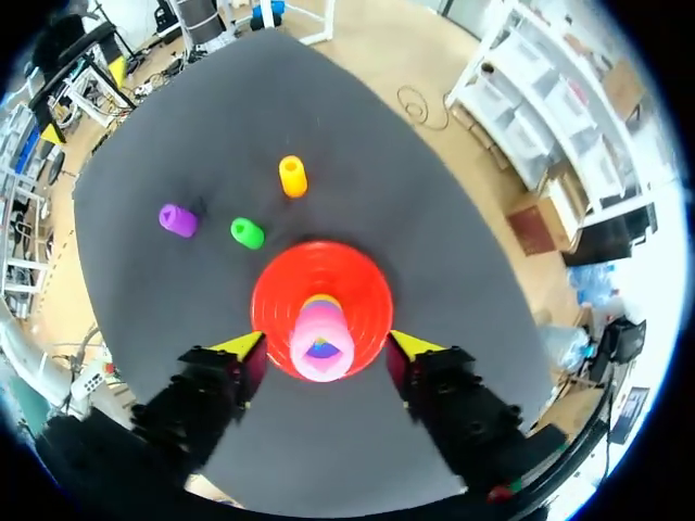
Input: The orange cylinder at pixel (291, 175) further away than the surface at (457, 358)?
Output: yes
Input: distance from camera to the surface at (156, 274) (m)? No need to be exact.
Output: 0.28 m
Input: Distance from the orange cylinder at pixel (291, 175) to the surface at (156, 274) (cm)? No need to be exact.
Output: 26 cm
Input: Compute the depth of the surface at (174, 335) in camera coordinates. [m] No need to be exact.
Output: 0.27 m
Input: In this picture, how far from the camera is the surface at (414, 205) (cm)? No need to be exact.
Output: 31 cm
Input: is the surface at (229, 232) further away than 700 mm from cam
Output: no
